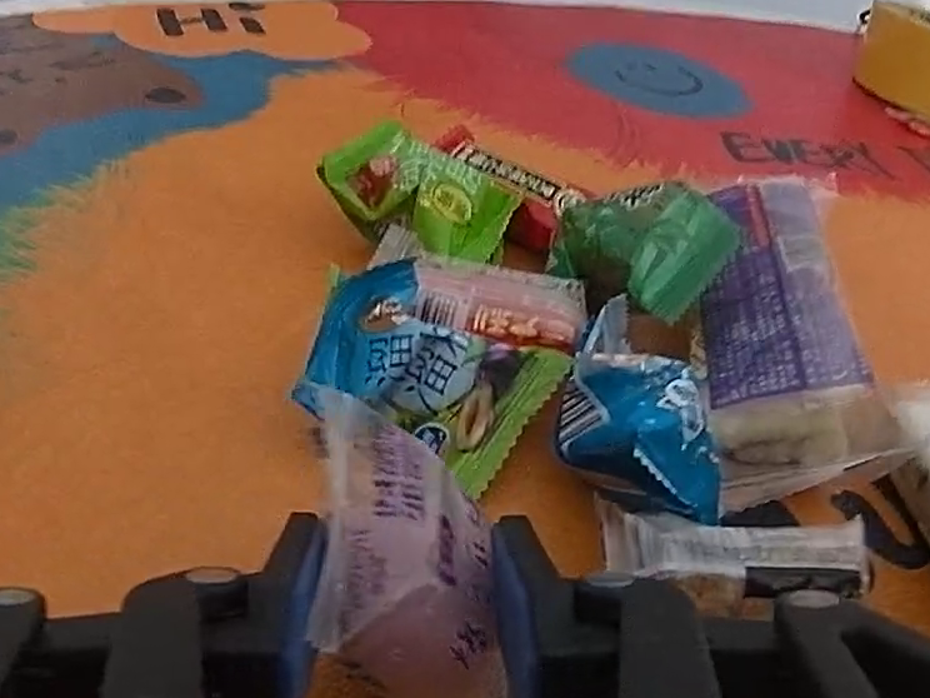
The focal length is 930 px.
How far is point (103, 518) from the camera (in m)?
0.188
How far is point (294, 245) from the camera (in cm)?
27.9
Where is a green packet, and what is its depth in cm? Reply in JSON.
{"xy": [386, 177], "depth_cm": 26.8}
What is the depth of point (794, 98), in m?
0.445
